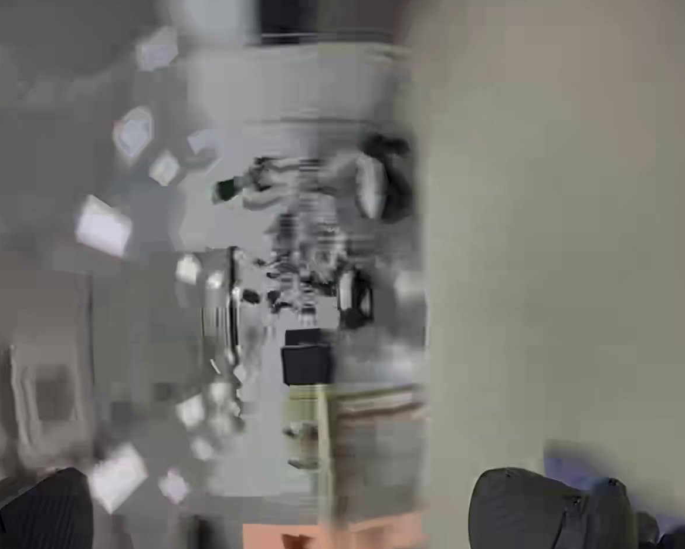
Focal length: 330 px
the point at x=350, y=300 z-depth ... 376.4 cm
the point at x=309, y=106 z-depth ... 307.6 cm
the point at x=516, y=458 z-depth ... 53.3 cm
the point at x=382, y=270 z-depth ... 351.4 cm
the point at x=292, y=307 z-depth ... 403.6 cm
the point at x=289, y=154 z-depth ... 394.5 cm
